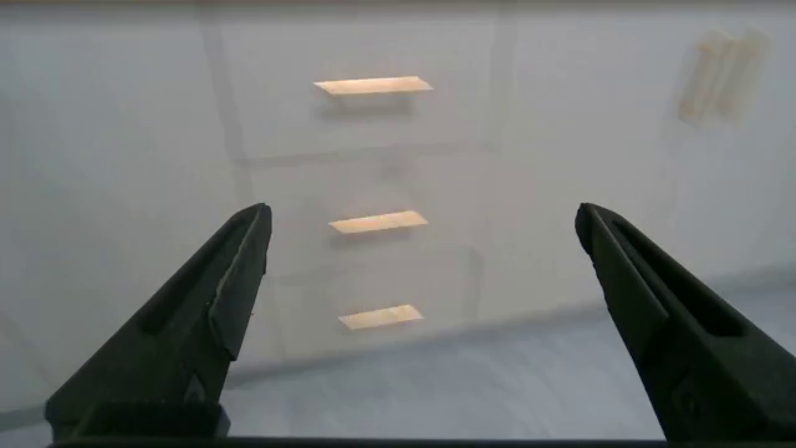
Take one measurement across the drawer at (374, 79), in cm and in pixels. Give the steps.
True size ≈ 37.5 cm
Endpoints: (232, 82), (488, 77)
Apparent size = √((488 − 232)² + (82 − 77)²) = 256 px
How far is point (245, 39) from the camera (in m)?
0.507
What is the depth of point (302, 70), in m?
0.547
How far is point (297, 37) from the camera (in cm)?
52.4
